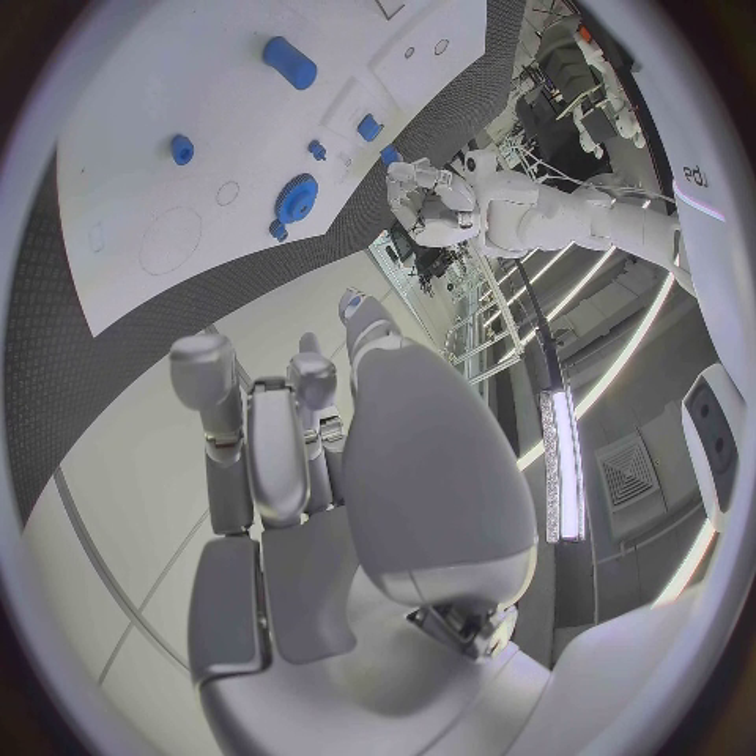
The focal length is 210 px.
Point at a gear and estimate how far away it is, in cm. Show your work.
Position in the image: (295, 197)
Endpoints: (281, 222), (312, 176)
Size in the image = √((312 − 281)² + (222 − 176)²) = 55 px
Real size ≈ 6.1 cm
Distance = focal length × real size / size in the image = 210 × 6.1 / 55 = 23.3 cm
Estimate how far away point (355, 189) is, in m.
0.333
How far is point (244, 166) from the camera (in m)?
0.136
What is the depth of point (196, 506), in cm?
79.1
